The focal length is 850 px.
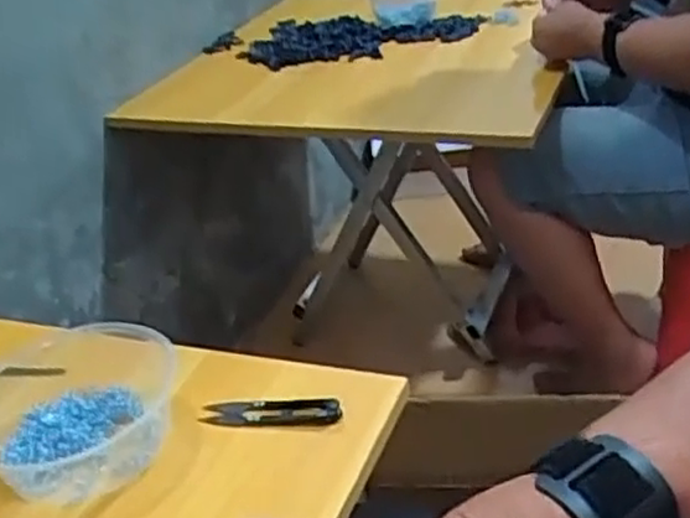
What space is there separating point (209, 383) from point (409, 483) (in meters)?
0.46

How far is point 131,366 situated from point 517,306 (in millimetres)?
901

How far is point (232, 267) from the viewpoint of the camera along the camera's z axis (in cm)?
145.2

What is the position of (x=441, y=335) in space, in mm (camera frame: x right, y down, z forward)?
(177, 139, 1535)

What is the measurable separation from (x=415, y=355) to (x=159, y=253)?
1.714 feet

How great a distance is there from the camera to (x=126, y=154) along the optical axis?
4.324ft

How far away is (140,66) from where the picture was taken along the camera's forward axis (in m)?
1.25

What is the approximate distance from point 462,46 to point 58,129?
57.5 cm

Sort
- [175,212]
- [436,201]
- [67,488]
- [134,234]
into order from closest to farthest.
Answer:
[67,488] → [134,234] → [175,212] → [436,201]

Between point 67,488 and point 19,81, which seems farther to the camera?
point 19,81

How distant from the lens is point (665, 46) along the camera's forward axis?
2.988ft

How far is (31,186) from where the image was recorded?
1.09 meters

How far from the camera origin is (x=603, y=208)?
1059 millimetres

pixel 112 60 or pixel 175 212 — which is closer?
pixel 112 60

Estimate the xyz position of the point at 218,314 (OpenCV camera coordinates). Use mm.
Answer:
(-202, 89, 1375)

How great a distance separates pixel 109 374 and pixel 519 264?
0.88 meters

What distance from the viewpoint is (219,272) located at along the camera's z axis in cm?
141.2

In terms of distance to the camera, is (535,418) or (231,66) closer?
(535,418)

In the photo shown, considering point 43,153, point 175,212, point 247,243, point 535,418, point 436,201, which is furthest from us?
point 436,201

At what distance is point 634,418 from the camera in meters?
0.30

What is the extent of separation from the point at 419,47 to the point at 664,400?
3.271ft

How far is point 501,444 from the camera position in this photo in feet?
3.31

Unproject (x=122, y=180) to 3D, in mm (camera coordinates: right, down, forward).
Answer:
(-335, -118, 1298)
